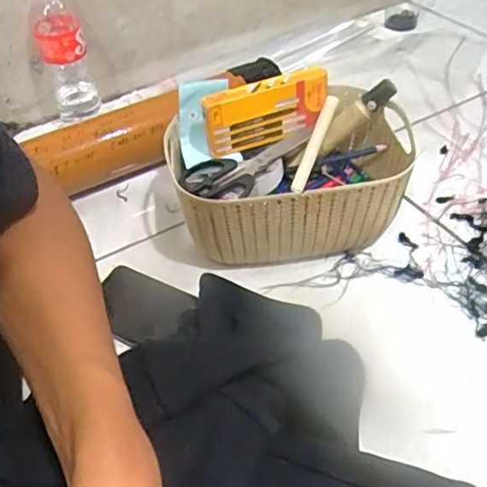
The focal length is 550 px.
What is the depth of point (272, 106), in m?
0.617
